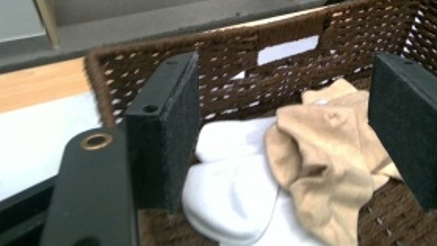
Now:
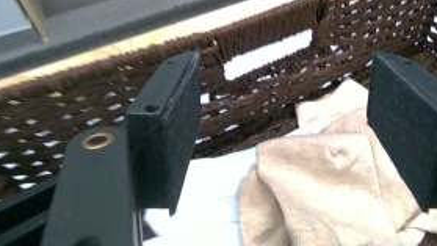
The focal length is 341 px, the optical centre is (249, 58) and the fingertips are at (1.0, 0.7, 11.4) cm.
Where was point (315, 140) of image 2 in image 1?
[318, 107]
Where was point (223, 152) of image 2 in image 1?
[248, 119]
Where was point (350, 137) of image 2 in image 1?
[341, 107]
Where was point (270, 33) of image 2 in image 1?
[291, 34]
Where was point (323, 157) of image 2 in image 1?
[323, 118]
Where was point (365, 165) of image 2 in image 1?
[351, 127]
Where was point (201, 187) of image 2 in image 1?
[233, 137]
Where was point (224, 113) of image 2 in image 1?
[253, 88]
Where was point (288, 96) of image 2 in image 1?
[297, 85]
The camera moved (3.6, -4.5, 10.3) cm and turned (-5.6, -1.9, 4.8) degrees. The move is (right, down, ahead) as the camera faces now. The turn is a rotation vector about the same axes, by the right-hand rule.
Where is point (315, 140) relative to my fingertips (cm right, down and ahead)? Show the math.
In image 1: (318, 107)
Lens distortion: small
Corrected for the turn = (318, 107) rotated by (5.6, 1.9, -4.8) degrees = (332, 67)
Disparity in y = 67 − 140 = -73 px
Pixels from centre = 67 − 58 = 9 px
Depth = (focal length × move down − pixels from centre × move ahead) / disparity = (341 × (-4.5) − 9 × 10.3) / (-73) = (-1534.5 − 92.7) / (-73) = -1627.2 / (-73) = 22.3 cm
Right of the camera = (x − centre x) × depth / focal length = (315 − 249) × 22.3 / 341 = 4.3 cm
Down from the camera = (y − centre y) × depth / focal length = (140 − 58) × 22.3 / 341 = 5.4 cm
Offset = (right, down, depth) − fingertips = (4.3, 5.4, 22.3) − (1.0, 0.7, 11.4) = (3.3, 4.7, 10.9) cm
Would the fingertips close on that exact spot? no
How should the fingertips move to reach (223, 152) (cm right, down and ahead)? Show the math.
In image 1: (248, 119)
Lens distortion: small
Corrected for the turn = (248, 119) rotated by (5.6, 1.9, -4.8) degrees = (263, 85)
Disparity in y = 85 − 152 = -67 px
Pixels from centre = 85 − 58 = 27 px
Depth = (focal length × move down − pixels from centre × move ahead) / disparity = (341 × (-4.5) − 27 × 10.3) / (-67) = (-1534.5 − 278.1) / (-67) = -1812.6 / (-67) = 27.1 cm
Right of the camera = (x − centre x) × depth / focal length = (223 − 249) × 27.1 / 341 = -2.1 cm
Down from the camera = (y − centre y) × depth / focal length = (152 − 58) × 27.1 / 341 = 7.5 cm
Offset = (right, down, depth) − fingertips = (-2.1, 7.5, 27.1) − (1.0, 0.7, 11.4) = (-3.1, 6.8, 15.7) cm
Would the fingertips close on that exact spot? no
